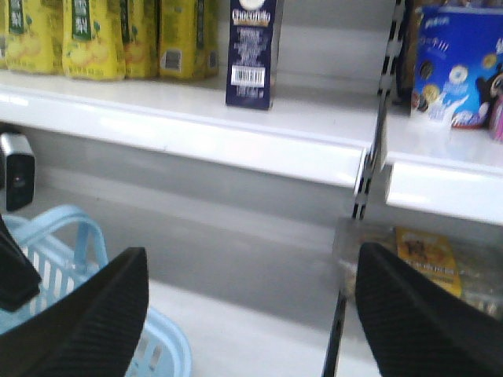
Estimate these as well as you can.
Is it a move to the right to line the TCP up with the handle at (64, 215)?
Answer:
No
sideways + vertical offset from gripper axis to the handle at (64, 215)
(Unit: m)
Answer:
0.153 m left, 0.076 m down
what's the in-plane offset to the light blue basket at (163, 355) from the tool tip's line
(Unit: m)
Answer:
0.080 m left, 0.211 m down
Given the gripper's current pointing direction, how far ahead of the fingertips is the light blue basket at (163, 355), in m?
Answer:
0.171 m
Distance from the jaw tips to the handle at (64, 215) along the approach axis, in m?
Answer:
0.186 m
